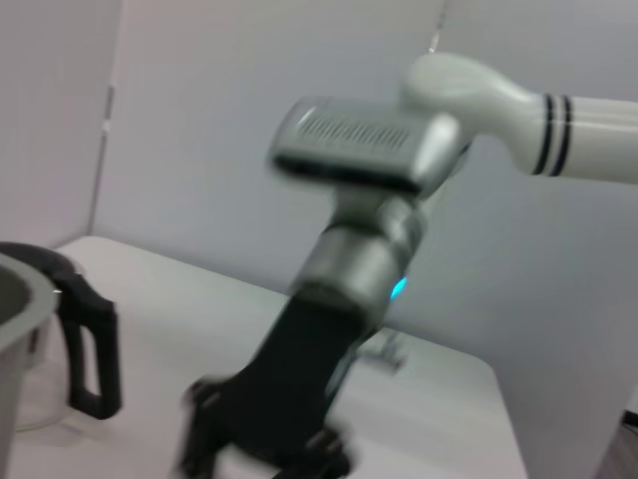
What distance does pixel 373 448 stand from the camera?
56.5 cm

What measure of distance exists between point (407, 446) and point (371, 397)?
78mm

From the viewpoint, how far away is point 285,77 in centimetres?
79.5

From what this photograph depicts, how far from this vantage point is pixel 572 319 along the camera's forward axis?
2.703ft

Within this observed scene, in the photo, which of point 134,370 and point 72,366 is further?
point 134,370

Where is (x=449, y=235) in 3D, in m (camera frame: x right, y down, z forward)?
(0.182, -0.011, 0.813)

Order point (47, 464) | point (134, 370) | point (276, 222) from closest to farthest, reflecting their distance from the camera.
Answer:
point (47, 464) → point (134, 370) → point (276, 222)

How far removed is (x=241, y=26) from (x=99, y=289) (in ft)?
1.230

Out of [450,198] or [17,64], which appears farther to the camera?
[450,198]

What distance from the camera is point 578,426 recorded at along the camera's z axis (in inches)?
34.02

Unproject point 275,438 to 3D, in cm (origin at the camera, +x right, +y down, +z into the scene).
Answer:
(-1.9, 10.1, 31.5)

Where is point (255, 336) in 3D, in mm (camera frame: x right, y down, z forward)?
(-67, 109, 706)

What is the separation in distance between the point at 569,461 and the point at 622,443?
78.01 inches

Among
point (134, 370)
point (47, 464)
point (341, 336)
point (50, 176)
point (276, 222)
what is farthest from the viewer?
point (276, 222)

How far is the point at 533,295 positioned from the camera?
2.695 ft

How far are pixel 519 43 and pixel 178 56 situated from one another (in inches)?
16.99

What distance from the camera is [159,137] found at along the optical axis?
834 millimetres

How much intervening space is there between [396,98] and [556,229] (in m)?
0.268

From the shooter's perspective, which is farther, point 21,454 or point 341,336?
point 21,454

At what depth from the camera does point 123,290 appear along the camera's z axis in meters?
0.726

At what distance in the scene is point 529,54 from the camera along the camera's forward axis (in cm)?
75.0

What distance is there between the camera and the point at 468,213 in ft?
2.632
